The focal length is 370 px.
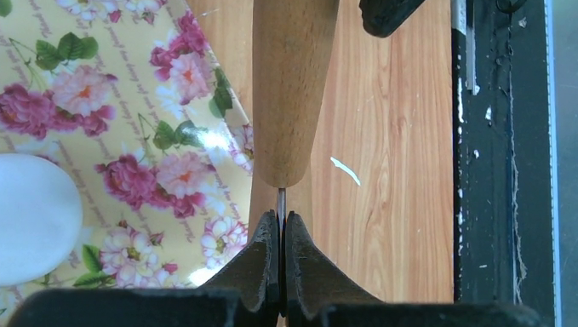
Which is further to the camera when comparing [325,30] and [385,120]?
[385,120]

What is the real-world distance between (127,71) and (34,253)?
0.406 ft

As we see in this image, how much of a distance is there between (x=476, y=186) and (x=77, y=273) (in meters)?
0.331

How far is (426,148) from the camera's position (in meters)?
0.327

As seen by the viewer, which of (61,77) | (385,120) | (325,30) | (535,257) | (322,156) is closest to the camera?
(325,30)

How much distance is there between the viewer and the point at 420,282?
1.016 ft

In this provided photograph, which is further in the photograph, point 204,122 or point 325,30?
point 204,122

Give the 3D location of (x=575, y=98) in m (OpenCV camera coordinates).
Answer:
(0.312, -0.071, 0.402)

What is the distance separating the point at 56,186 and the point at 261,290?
18.5 cm

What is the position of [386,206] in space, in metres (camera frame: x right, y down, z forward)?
(0.081, 0.036, 0.306)

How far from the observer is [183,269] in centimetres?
24.2

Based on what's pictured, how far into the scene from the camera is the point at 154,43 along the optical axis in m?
0.252

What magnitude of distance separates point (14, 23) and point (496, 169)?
0.400m

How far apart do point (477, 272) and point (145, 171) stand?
0.298 meters

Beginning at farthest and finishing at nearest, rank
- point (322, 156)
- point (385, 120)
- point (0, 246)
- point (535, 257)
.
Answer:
point (535, 257) → point (385, 120) → point (322, 156) → point (0, 246)

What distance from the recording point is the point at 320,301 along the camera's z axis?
68 millimetres

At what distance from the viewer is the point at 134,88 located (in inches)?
9.62

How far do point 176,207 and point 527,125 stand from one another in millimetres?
348

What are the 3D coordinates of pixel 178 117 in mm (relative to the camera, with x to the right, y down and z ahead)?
(-76, -31, 252)

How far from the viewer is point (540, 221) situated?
0.364 meters

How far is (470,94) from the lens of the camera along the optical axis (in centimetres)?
35.3

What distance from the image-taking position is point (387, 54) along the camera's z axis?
0.323 m

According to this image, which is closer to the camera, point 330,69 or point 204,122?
point 204,122
